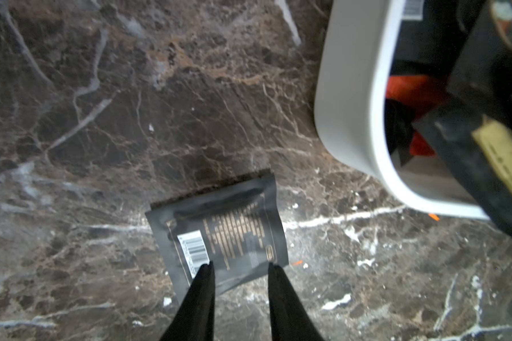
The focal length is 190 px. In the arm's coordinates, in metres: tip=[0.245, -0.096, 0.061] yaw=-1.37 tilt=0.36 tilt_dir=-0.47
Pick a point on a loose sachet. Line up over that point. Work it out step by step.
Loose sachet: pixel (226, 227)
Going straight down, the gripper lands at: (232, 229)
Offset right in the picture ~ -0.004 m
Offset up in the picture ~ 0.002 m
Picture right, in the arm's axes = (cos(yaw), sin(yaw)) = (cos(-1.37), sin(-1.37)) = (0.199, -0.980)
Picture up, in the arm's axes = (-sin(yaw), cos(yaw)) = (0.980, 0.199)
Move = offset right * picture right + offset up * picture up = -0.004 * (0.199, -0.980) + 0.002 * (0.980, 0.199) = (0.001, 0.004) m
Target = tip + move = (0.245, -0.096) + (0.001, 0.004) = (0.246, -0.092) m
Distance to move = sqrt(0.001**2 + 0.004**2) = 0.004 m
Lined up before the move (within 0.02 m)? 0.004 < 0.02, so yes
